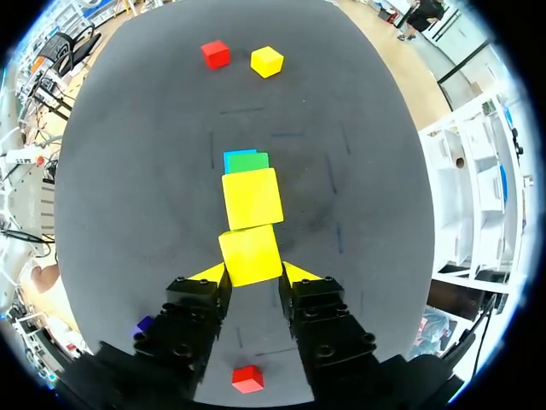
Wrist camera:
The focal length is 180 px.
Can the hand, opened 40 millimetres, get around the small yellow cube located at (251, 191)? Yep
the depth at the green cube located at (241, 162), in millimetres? 129
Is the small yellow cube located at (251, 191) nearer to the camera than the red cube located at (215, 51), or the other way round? small yellow cube
